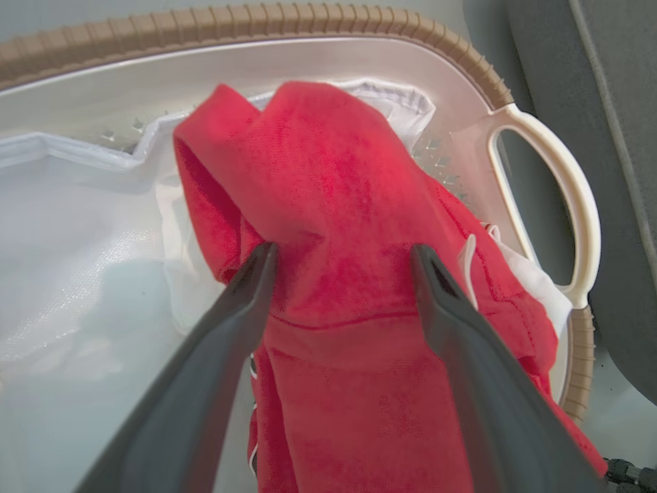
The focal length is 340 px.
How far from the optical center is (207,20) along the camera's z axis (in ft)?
0.377

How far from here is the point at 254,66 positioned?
14.3 cm

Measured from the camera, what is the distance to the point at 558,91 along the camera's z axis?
1.041ft

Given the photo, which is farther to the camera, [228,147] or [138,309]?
[138,309]

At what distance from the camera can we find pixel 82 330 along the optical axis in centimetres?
16.9

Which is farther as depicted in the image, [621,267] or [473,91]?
[621,267]

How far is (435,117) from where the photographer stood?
19.4 cm

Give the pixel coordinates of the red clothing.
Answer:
(340,226)

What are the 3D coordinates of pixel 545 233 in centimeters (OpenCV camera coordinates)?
(26.3, -1.6, 39.8)

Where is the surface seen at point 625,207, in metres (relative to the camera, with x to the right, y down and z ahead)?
(0.267, -0.035, 0.288)

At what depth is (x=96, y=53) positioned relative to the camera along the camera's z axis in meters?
0.105

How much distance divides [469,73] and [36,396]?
26.8 cm

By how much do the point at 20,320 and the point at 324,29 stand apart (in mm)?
190

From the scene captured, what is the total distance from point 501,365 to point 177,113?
15.0 centimetres

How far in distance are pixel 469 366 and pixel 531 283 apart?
11.9cm

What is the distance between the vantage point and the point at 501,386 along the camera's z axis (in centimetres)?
6.5

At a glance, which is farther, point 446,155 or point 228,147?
point 446,155

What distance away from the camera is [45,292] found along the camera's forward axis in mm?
155
